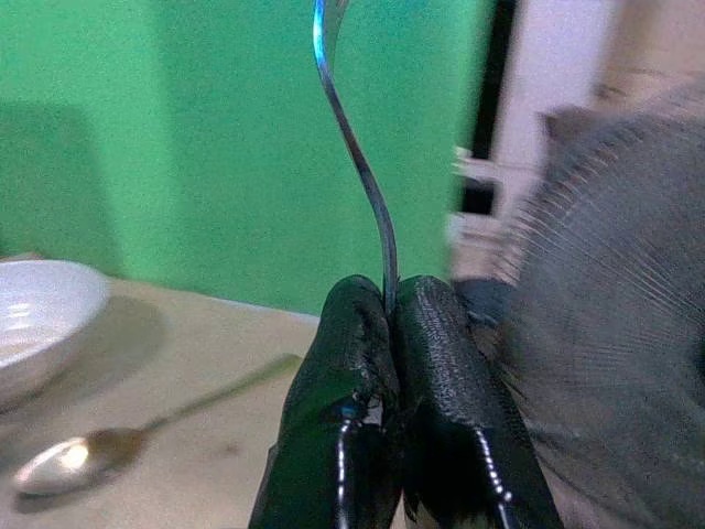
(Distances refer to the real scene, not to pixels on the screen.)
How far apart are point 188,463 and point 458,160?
0.27m

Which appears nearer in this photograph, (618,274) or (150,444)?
(150,444)

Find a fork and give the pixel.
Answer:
[359, 165]

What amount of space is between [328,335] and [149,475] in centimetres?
24.8

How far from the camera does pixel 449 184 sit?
336 millimetres

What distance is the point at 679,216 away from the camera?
1.276 feet

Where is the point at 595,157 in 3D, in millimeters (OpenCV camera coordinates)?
(228, -100, 421)

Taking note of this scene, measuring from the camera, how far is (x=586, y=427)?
0.46 m

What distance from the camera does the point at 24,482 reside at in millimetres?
250

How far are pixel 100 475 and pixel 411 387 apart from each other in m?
0.27

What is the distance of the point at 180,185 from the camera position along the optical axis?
40.6 cm

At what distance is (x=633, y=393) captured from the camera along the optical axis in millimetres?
425

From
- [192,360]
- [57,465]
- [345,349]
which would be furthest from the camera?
[192,360]

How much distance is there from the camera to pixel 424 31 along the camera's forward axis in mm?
294

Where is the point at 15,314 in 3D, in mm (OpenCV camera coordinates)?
(-268, 41, 352)

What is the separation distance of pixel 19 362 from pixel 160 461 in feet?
0.32

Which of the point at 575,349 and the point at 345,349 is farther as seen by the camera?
the point at 575,349

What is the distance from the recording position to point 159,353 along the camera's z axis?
36.7cm
